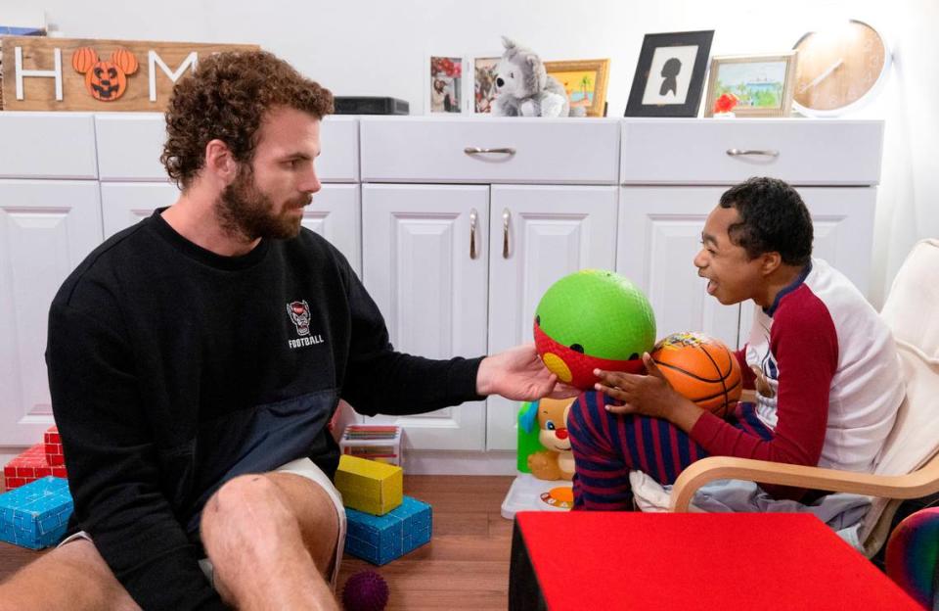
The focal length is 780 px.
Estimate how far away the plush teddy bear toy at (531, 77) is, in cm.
243.4
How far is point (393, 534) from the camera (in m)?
2.03
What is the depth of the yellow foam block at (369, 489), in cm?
205.7
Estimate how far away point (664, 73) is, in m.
2.48
